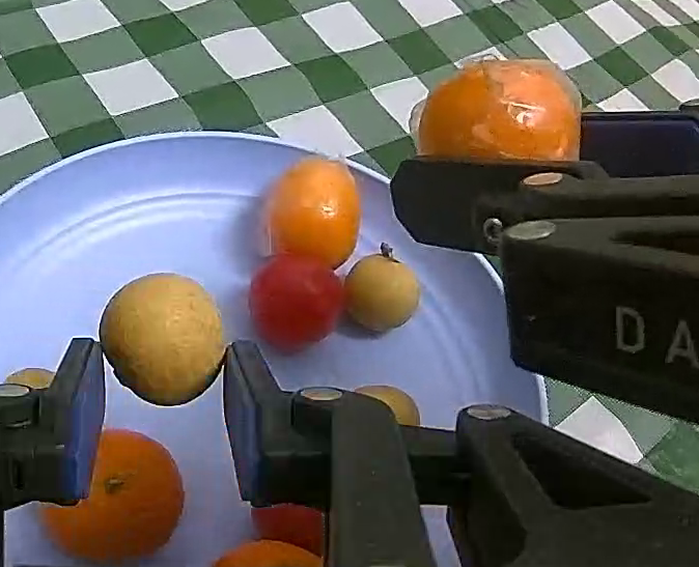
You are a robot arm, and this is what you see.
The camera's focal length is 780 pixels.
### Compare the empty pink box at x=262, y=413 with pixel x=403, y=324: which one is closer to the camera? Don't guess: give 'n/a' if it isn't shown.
n/a

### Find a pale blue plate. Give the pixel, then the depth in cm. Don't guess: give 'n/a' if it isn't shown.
x=24, y=248, 24.6 centimeters

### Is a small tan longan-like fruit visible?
Yes

